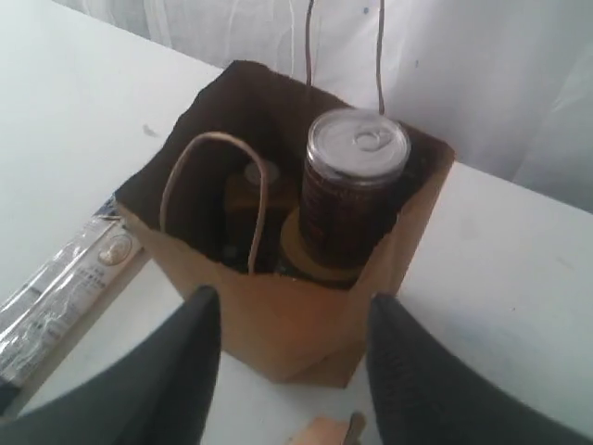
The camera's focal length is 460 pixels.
What is the forward (approach-axis) distance from the jaw tips to the tall kraft-brown paper bag at (279, 324), in cm? A rough figure will do. -> around 17 centimetres
Does the tall kraft-brown paper bag at (279, 324) appear on the right-hand side relative to the gripper? True or false? -> false
my fingertips and the round gold lid at (295, 243), less than 20 centimetres apart? True or false? -> false
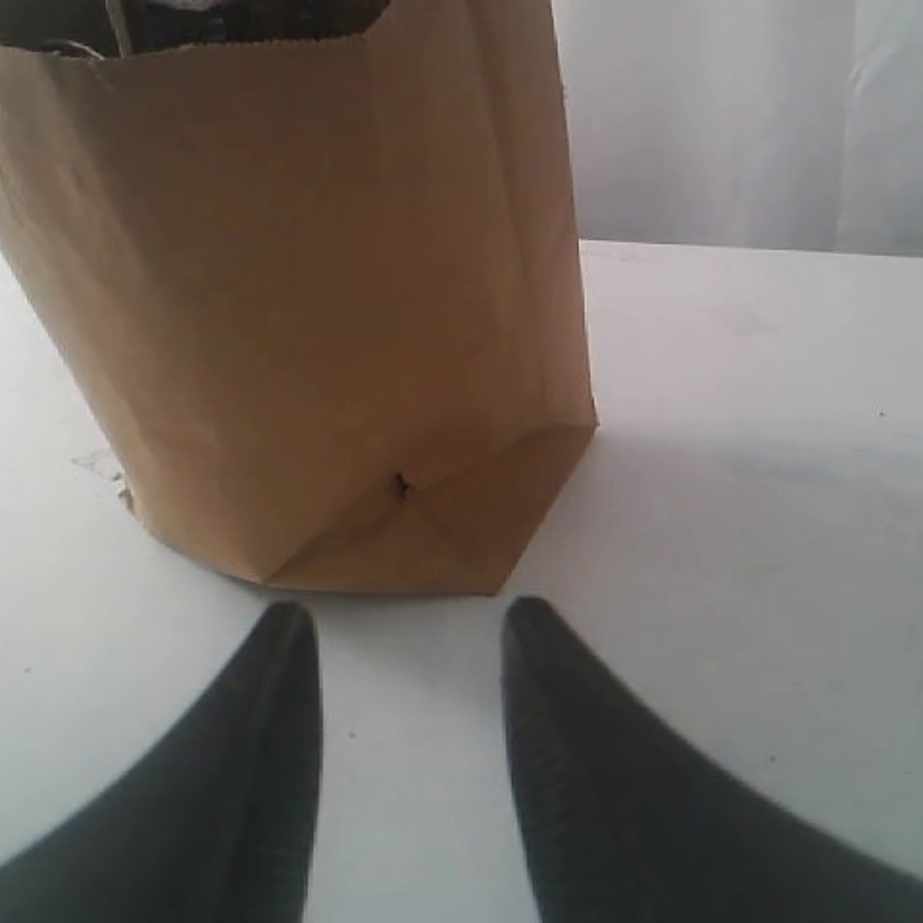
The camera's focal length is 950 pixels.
What is the forward (approach-axis) distance from the jaw tips to the bag at (295, 289), in cm? A rough figure will do. -> around 20 centimetres
Does the bag at (295, 289) appear on the right-hand side relative to the gripper? True or false? -> false
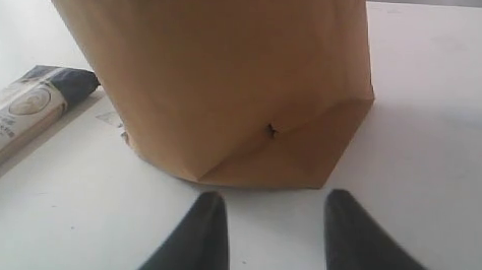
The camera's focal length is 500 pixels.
What is the forward (approach-axis) distance from the jaw tips to the bag at (217, 26), in cm? A rough figure will do. -> around 19 centimetres
Does the bag at (217, 26) appear on the right-hand side relative to the gripper? True or false? -> false
